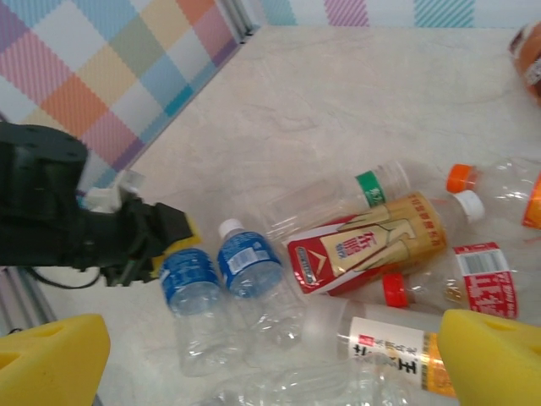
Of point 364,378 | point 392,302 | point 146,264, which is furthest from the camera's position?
point 146,264

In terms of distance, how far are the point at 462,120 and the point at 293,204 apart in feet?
0.76

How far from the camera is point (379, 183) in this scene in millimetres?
347

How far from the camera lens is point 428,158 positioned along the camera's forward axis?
0.39 metres

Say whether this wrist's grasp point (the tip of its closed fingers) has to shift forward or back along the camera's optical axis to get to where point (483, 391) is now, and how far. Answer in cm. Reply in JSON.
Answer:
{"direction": "back", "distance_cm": 1.7}

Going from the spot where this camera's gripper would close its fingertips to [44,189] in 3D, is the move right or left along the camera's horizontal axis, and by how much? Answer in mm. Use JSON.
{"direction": "left", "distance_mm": 180}

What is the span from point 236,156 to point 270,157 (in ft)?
0.22

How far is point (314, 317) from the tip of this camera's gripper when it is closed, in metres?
0.21

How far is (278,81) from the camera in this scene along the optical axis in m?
0.61

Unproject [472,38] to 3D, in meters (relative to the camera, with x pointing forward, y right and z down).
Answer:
(0.469, 0.294, -0.236)

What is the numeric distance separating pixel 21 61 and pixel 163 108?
27.2cm

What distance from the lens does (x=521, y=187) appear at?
0.28 m

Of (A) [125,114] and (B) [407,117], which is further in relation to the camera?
(A) [125,114]

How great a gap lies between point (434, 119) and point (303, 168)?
0.18 metres

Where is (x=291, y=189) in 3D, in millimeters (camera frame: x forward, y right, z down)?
(453, 34, -21)

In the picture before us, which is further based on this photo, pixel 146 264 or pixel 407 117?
pixel 407 117

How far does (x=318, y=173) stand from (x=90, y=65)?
19.28 inches

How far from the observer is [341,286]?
1.013 ft

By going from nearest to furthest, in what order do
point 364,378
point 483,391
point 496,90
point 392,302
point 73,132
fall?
1. point 483,391
2. point 364,378
3. point 392,302
4. point 496,90
5. point 73,132

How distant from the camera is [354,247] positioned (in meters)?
0.30

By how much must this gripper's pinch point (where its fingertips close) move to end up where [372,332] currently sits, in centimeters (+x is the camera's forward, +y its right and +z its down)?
(16.8, 8.2, 6.7)

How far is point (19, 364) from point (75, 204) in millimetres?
256

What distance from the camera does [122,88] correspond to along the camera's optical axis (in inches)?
26.67

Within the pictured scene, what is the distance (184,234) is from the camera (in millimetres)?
371

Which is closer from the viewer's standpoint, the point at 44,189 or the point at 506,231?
the point at 44,189

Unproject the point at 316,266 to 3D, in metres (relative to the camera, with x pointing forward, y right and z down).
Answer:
(0.308, 0.046, 0.058)

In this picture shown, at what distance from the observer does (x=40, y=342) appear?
7.3 cm
